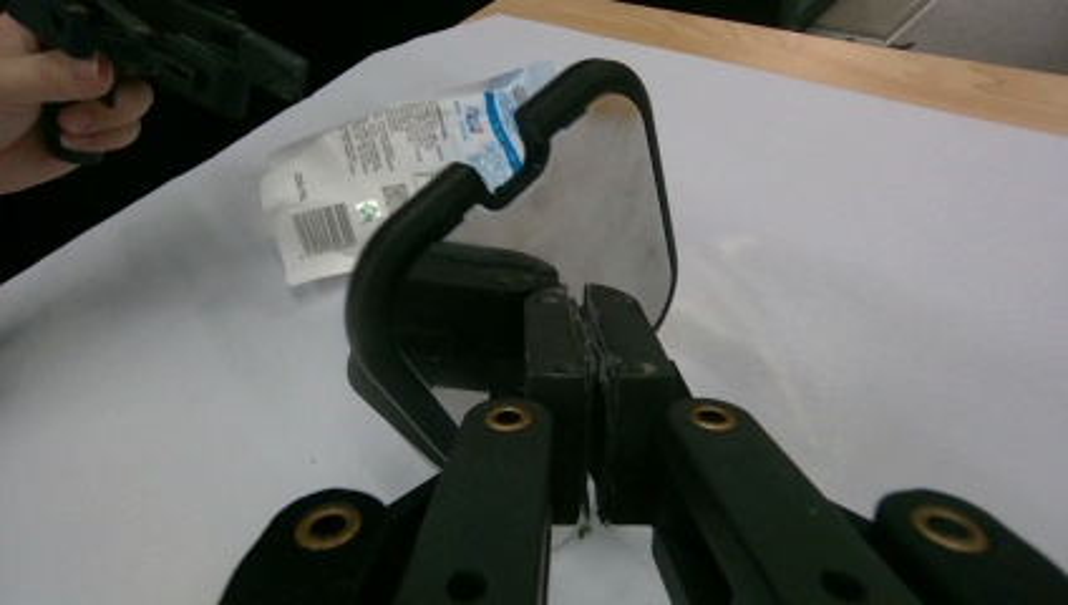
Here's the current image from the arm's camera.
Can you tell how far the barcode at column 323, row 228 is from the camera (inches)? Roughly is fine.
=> From where the picture was taken, the barcode at column 323, row 228 is about 13 in away.
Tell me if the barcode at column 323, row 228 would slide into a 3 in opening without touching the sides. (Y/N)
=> Y
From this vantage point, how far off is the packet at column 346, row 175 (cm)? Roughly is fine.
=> The packet at column 346, row 175 sits 33 cm from the camera.
